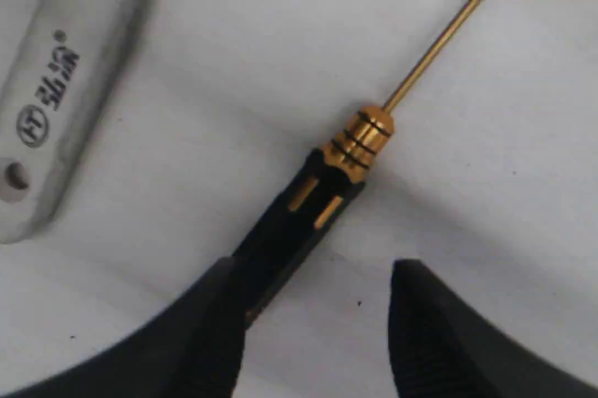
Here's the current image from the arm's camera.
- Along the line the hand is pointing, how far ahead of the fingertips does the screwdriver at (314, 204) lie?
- 2.6 cm ahead.
